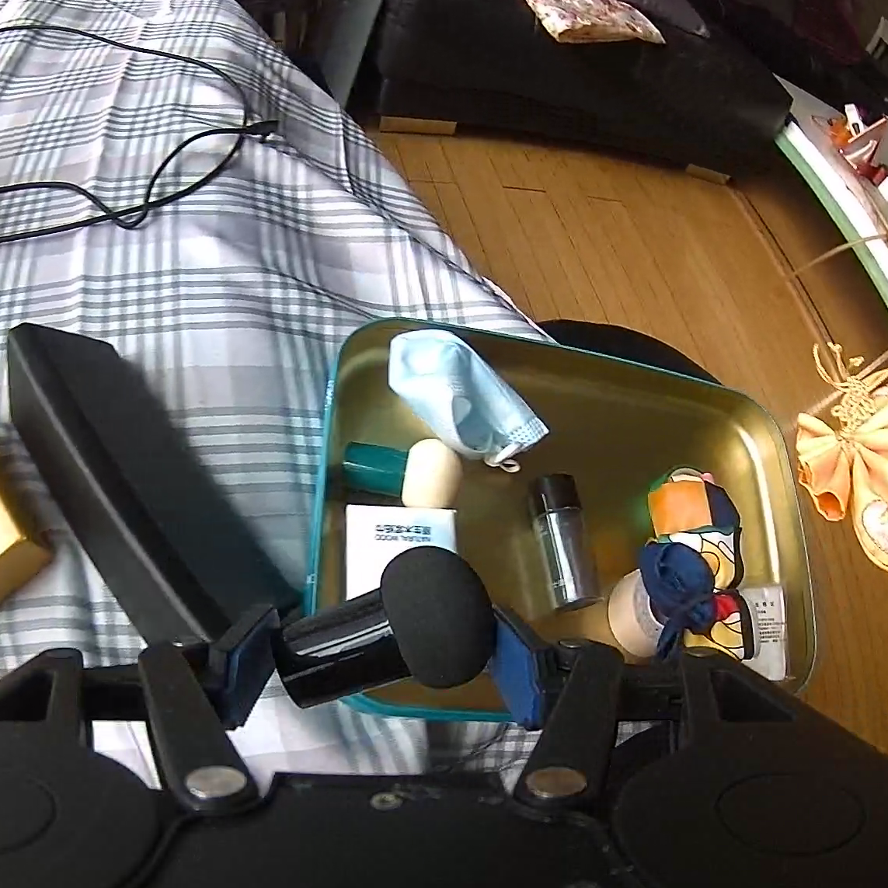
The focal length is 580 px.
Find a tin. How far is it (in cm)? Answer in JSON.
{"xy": [771, 460], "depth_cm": 33.7}
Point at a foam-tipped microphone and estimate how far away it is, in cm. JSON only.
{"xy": [437, 627], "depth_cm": 12.8}
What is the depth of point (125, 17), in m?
0.44
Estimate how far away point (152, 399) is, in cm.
26.2
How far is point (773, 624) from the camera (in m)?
0.28
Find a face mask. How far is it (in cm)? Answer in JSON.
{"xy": [457, 394], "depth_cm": 26.0}
